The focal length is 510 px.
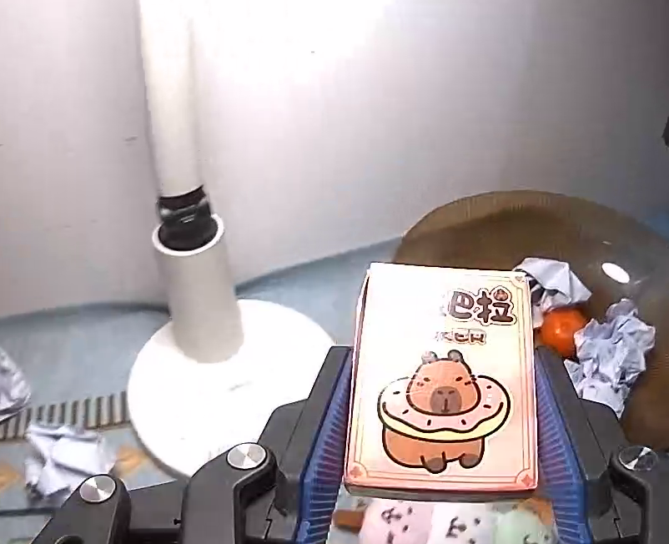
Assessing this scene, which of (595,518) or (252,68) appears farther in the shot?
(252,68)

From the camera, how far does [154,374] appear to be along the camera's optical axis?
0.351 metres

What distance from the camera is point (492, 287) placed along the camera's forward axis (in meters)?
0.117

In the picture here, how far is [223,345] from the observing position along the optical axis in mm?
356

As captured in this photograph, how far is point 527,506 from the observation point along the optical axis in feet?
0.947

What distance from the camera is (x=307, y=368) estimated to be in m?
0.359

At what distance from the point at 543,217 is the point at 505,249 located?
0.045 metres

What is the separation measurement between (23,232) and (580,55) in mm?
477

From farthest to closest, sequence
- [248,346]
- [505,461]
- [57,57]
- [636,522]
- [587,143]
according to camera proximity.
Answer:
[587,143]
[248,346]
[57,57]
[505,461]
[636,522]

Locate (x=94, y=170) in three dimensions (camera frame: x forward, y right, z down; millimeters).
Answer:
(334, -175, -67)

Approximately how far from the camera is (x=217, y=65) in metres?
0.312

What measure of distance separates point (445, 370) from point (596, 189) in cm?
46.0

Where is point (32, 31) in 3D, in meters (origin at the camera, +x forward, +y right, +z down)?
(0.260, -0.202, -0.142)

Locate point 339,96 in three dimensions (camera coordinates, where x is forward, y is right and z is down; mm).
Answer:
(350, 1, -124)

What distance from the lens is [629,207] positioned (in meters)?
0.514

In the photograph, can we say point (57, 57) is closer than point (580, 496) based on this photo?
No

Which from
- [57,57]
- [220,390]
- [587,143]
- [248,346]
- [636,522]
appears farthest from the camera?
[587,143]

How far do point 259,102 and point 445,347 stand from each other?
274 mm

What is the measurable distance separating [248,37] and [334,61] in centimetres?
6.4

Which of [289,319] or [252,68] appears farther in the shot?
[289,319]

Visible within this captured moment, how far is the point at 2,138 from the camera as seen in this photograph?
0.296 m

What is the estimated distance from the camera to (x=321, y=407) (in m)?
0.097

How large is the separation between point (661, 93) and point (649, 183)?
0.384 feet
